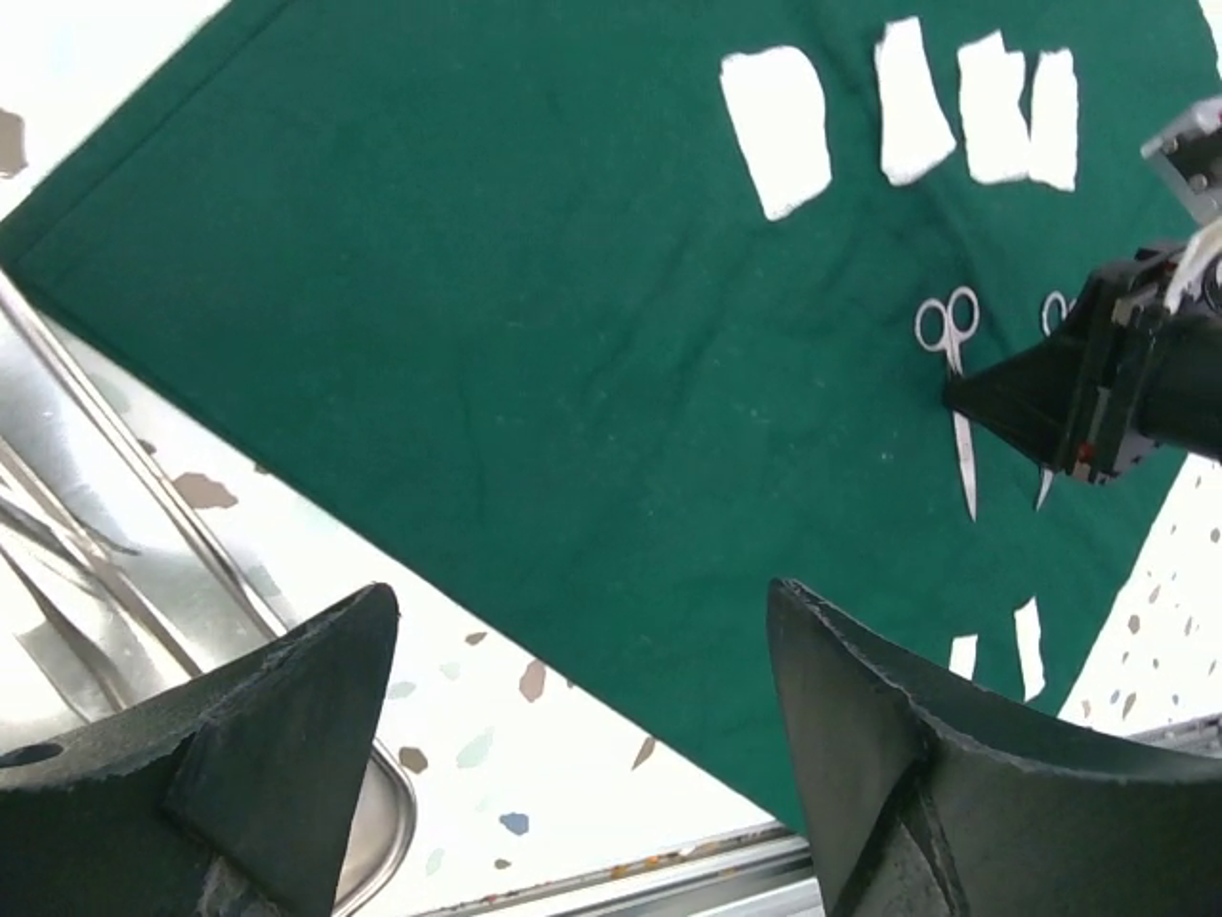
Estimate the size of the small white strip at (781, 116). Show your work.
Real span: about 6.6 cm
Edges: (760, 53), (808, 198)
Span in pixels = sqrt((808 - 760)^2 + (198 - 53)^2) = 153 px
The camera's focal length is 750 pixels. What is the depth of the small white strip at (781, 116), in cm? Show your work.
Depth = focal length * real span / span in pixels = 750 * 6.6 / 153 = 32.4 cm
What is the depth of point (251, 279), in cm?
23.6
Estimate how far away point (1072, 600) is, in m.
0.511
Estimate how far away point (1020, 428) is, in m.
0.378
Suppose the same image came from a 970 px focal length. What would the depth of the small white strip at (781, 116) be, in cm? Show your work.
Depth = focal length * real span / span in pixels = 970 * 6.6 / 153 = 41.8 cm
